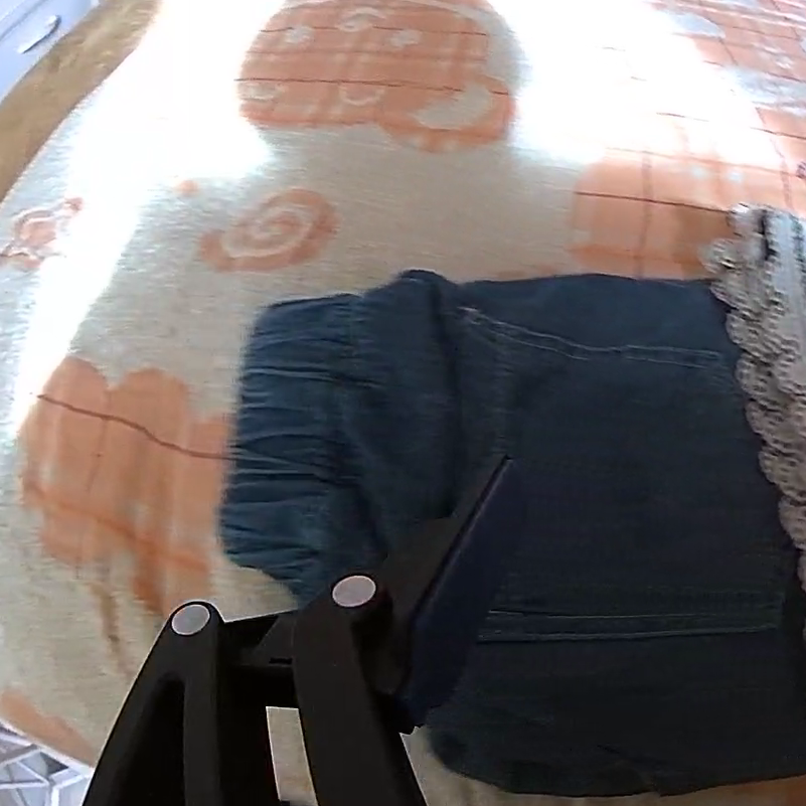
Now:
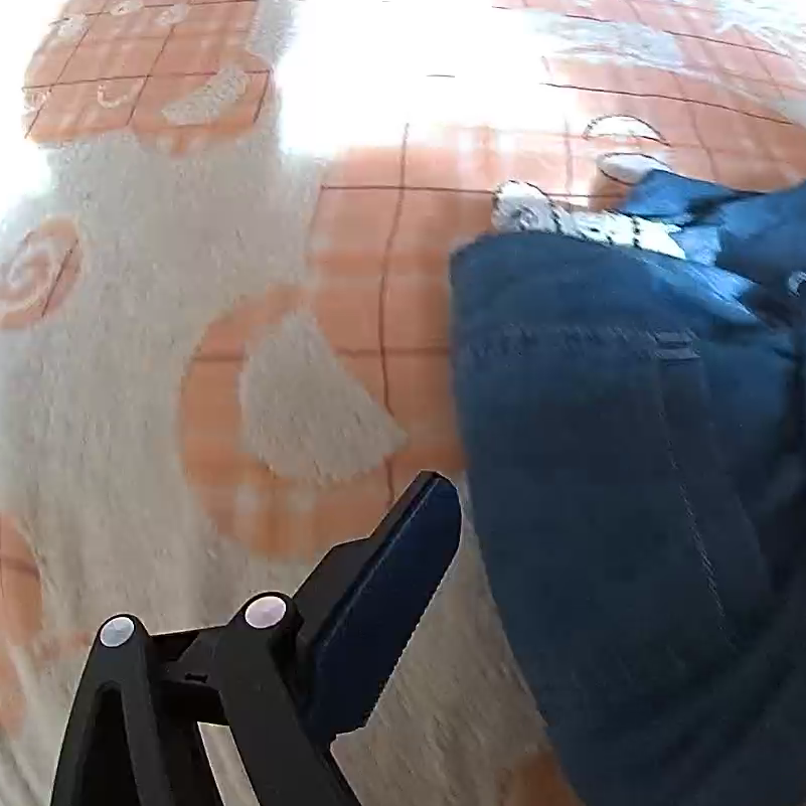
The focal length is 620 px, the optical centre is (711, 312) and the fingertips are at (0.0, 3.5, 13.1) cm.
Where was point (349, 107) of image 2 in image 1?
[591, 132]
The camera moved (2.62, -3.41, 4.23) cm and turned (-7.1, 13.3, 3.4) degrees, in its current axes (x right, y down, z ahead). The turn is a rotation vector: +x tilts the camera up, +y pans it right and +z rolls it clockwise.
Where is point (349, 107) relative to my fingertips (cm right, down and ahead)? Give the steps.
Match in image 1: (591, 132)
Lens distortion: too large to triangulate
Depth ≈ 24.2 cm
Right of the camera ≈ -16.9 cm
Down from the camera ≈ -9.6 cm
From the fingertips = (right, down, depth) - fingertips = (-16.9, -9.6, 24.2) - (0.0, 3.5, 13.1) = (-16.9, -13.1, 11.1) cm
Between the fingers? no
